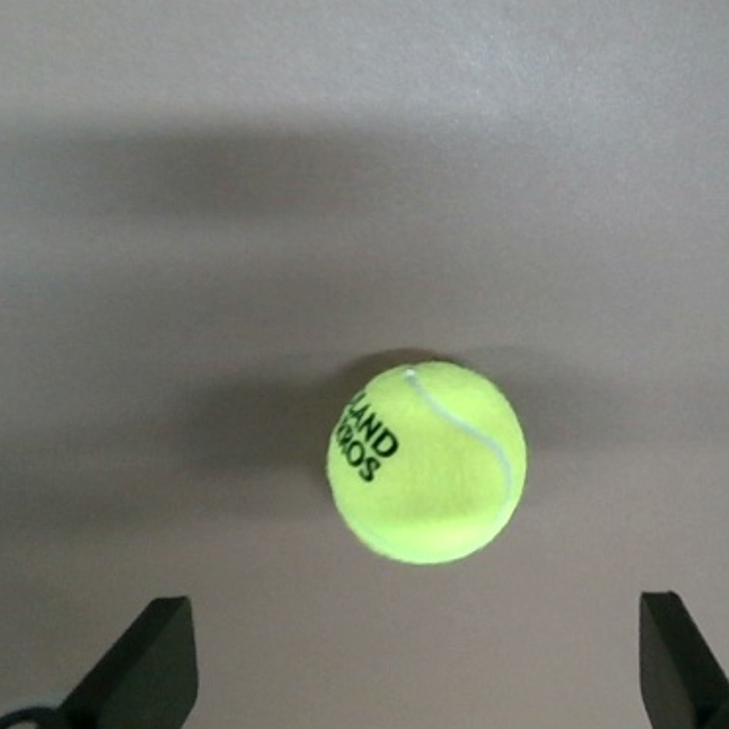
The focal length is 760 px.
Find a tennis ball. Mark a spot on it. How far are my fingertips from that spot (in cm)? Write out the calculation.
Where the fingertips would meet: pixel (418, 610), depth ≈ 16.4 cm
Tennis ball: pixel (427, 448), depth ≈ 23.3 cm
Ahead = object depth - fingertip depth = 23.3 - 16.4 = 6.9 cm
Right of the fingertips ≈ -0.2 cm
Down from the fingertips ≈ -2.5 cm
Straight-line distance = √(ahead² + right² + down²) = √(6.9² + (-0.2)² + (-2.5)²) = 7.3 cm
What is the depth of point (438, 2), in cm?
25.0
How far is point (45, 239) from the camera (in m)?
0.253
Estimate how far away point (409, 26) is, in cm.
25.1
